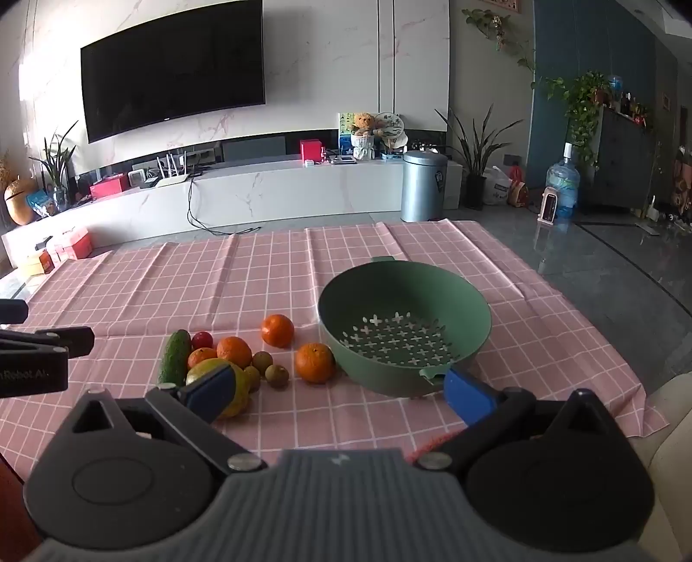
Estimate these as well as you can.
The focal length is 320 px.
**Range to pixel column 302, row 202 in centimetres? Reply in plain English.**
Pixel column 302, row 202 sits about 183.3 centimetres away.

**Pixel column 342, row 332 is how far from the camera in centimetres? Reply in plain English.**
Depth: 41.0 centimetres.

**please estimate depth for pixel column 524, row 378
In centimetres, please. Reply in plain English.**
I'd estimate 35.1 centimetres.

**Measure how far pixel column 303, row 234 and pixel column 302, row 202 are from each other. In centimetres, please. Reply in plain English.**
Somewhere around 120.3 centimetres.

